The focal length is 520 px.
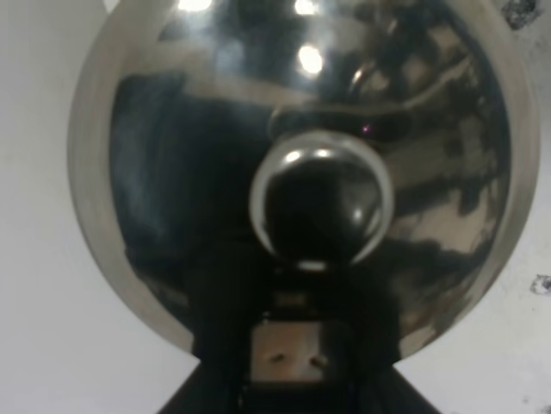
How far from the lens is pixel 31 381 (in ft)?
0.99

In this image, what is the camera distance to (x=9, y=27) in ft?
0.88

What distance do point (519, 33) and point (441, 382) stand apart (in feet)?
0.58

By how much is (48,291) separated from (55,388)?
0.06 metres

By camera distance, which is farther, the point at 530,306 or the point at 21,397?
the point at 21,397

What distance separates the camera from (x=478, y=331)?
225 mm

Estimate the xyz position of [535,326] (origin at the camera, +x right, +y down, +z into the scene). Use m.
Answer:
(0.098, 0.044, 0.203)

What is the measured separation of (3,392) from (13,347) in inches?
1.15

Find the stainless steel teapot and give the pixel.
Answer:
(215, 172)

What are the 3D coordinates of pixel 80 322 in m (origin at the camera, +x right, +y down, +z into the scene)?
(-0.113, 0.063, 0.298)

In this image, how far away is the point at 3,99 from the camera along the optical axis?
26.9cm

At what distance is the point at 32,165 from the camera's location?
27.6 centimetres

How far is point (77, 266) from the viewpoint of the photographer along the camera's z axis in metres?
0.29

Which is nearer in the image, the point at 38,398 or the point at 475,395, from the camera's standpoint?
the point at 475,395

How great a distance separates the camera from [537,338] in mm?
205

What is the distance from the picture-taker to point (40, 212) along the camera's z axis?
0.923 feet

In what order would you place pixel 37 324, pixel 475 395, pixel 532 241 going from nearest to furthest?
pixel 532 241 < pixel 475 395 < pixel 37 324

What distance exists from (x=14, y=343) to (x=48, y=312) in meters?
0.03
